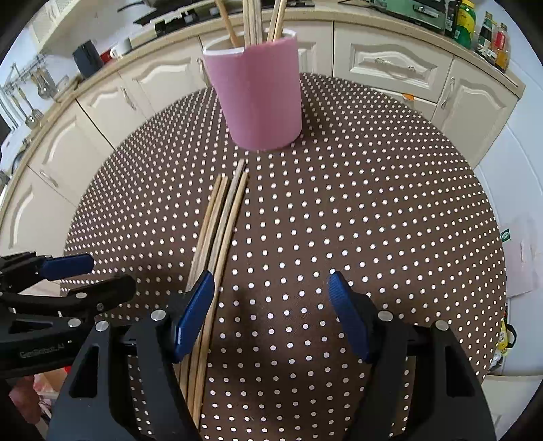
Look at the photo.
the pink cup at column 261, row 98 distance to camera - 0.146 m
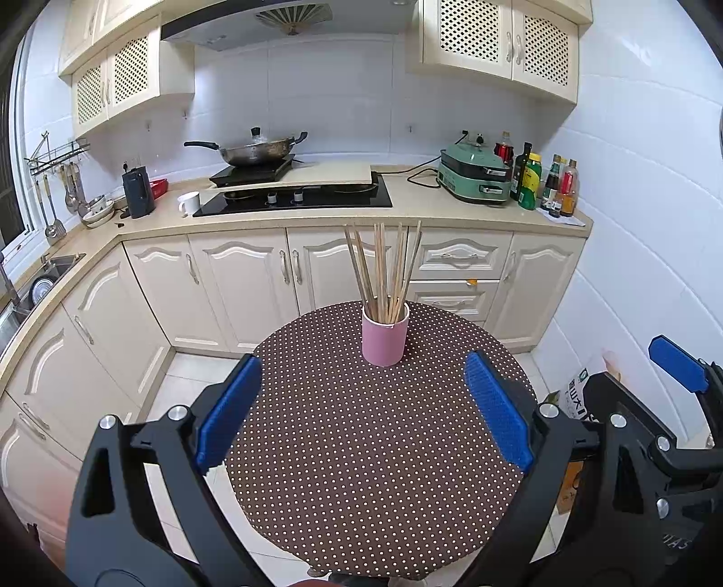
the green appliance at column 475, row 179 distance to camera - 0.907 m
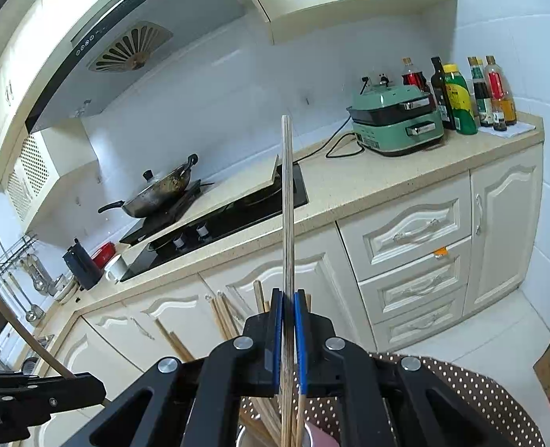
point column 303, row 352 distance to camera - 0.072 m
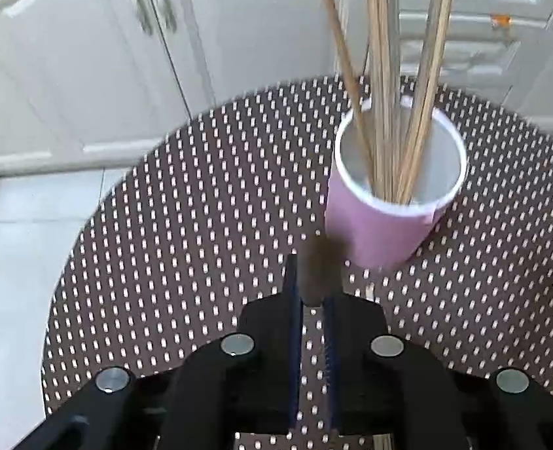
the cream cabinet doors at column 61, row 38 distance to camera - 0.639 m
